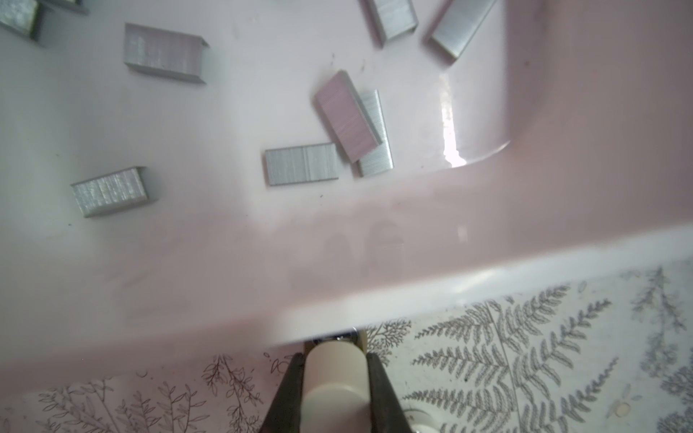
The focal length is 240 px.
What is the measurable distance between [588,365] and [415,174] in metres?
0.122

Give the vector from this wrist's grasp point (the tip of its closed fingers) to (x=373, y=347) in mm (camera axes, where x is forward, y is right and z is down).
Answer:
(19, 18, 2)

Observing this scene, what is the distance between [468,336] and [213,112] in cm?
14.3

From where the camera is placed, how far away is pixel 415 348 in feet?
0.372

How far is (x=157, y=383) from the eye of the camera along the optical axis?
0.115 metres

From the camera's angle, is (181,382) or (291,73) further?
(181,382)

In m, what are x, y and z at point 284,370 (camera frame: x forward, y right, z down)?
(0.115, -0.024, 0.063)

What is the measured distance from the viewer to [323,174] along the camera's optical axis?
95 millimetres

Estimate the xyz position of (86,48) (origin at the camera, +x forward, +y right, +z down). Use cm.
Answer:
(9.0, -9.3, -6.2)

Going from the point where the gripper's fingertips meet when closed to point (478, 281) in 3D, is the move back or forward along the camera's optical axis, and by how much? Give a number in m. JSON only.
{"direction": "back", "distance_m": 0.056}

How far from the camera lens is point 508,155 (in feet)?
0.313

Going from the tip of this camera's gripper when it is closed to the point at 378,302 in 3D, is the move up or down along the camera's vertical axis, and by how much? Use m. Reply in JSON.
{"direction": "up", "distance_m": 0.040}

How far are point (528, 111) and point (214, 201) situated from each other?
0.129 m

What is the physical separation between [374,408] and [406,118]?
92 millimetres

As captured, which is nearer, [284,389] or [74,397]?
[284,389]

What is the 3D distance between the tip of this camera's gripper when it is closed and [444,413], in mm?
69

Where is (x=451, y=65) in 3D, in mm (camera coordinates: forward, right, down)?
(92, 44, -57)

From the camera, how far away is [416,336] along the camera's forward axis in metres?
0.112

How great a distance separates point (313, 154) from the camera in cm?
9.4

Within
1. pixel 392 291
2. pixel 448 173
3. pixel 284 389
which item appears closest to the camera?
pixel 392 291

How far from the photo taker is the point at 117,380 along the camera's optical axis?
11.5cm

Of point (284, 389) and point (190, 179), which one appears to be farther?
point (190, 179)

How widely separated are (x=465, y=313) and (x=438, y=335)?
0.62 inches

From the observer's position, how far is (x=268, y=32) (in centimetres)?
9.0

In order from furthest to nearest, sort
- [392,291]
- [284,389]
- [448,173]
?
1. [448,173]
2. [284,389]
3. [392,291]

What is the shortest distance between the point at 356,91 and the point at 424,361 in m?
0.114

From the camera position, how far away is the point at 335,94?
0.287 feet
